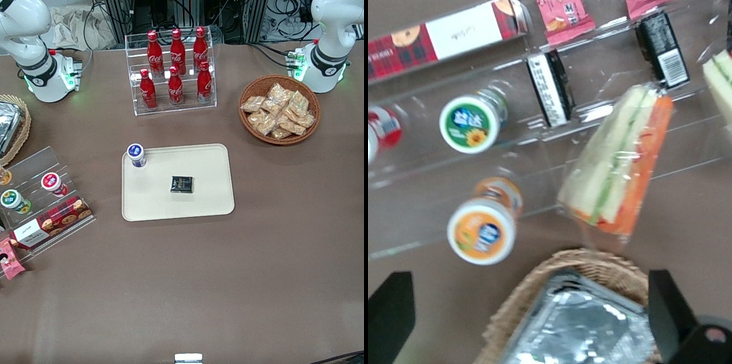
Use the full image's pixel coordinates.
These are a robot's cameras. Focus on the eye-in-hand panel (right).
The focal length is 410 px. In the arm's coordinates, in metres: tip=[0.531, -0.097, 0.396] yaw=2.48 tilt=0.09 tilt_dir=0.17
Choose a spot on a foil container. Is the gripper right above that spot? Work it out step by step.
Foil container: at (582, 336)
Going straight down, the gripper lands at: (571, 117)
Error right in the picture ≈ 0.013 m
Error up in the picture ≈ -0.287 m
Picture right, in the arm's axes = (cos(yaw), sin(yaw)) = (cos(2.48), sin(2.48)) = (-0.789, 0.614)
Picture up, in the arm's axes = (-sin(yaw), cos(yaw)) = (-0.614, -0.789)
Move = error right * picture right + error up * picture up = 0.013 * (-0.789, 0.614) + (-0.287) * (-0.614, -0.789) = (0.166, 0.234) m
Target = tip + move = (0.531, -0.097) + (0.166, 0.234) = (0.697, 0.137) m
Distance to move = sqrt(0.166^2 + 0.234^2) = 0.287 m
Lined up (within 0.02 m)? 0.287 >= 0.02, so no
